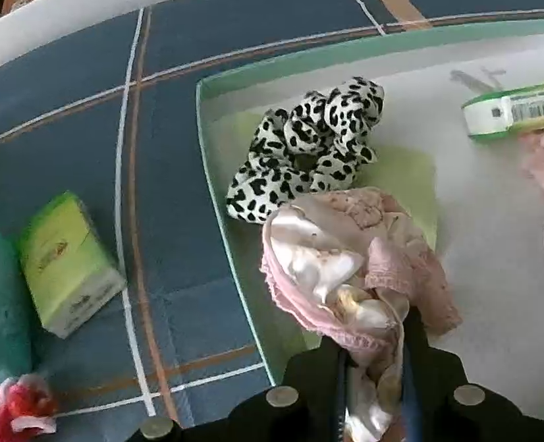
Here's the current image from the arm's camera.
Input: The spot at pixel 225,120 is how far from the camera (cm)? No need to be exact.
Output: ~24 cm.
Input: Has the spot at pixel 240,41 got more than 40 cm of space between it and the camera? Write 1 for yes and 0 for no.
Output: 0
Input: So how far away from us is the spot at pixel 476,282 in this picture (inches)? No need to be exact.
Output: ~7 in.
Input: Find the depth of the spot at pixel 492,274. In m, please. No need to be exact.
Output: ~0.17 m.
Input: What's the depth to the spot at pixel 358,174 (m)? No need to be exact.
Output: ~0.20 m.
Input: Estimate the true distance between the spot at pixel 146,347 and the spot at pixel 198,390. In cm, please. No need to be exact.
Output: ~3 cm.
